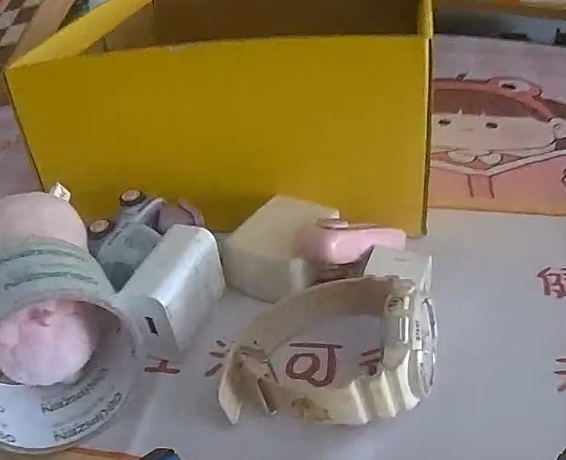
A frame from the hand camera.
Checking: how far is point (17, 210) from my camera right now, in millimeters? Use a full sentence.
The camera is separated from point (17, 210) by 271 mm.
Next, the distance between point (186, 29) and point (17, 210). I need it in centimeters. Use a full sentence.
In the real scene, point (186, 29) and point (17, 210) are separated by 28.5 cm, point to point.
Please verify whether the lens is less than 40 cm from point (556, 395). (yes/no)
yes
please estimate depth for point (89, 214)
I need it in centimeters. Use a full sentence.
From the viewpoint of this photo, point (89, 214) is 37.0 cm away.
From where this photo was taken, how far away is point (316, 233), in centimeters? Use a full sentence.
Point (316, 233) lies at roughly 27.7 cm from the camera.
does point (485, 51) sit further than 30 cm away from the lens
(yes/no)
yes
